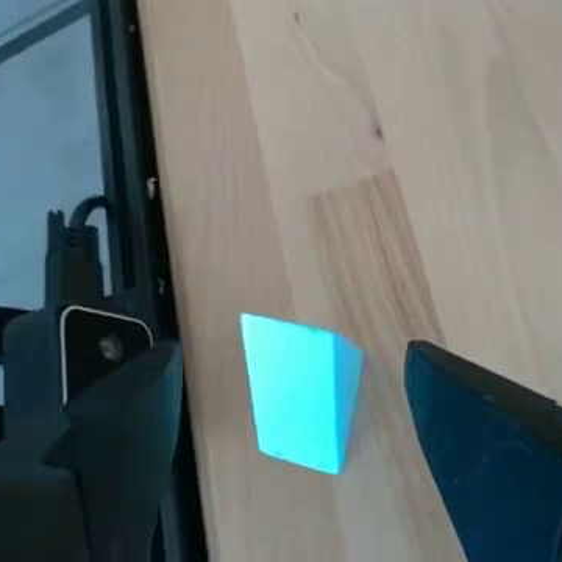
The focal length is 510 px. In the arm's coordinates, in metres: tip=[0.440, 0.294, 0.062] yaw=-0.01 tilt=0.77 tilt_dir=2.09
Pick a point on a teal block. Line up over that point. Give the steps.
Teal block: at (300, 392)
Going straight down, the gripper lands at: (378, 388)
Gap right in the image ≈ -0.019 m
Gap up in the image ≈ -0.002 m
Image right, in the arm's axes = (cos(yaw), sin(yaw)) = (cos(-0.01), sin(-0.01)) = (1.000, -0.010)
Image up, in the arm's axes = (-sin(yaw), cos(yaw)) = (0.010, 1.000)
Move = gap right · image right + gap up · image up = -0.019 · (1.000, -0.010) + (-0.002) · (0.010, 1.000) = (-0.019, -0.002) m
New position = tip + move = (0.440, 0.294) + (-0.019, -0.002) = (0.421, 0.292) m
Length of the move = √((-0.019)² + (-0.002)²) = 0.019 m
Lined up before the move (within 0.02 m)? 0.019 < 0.02, so yes
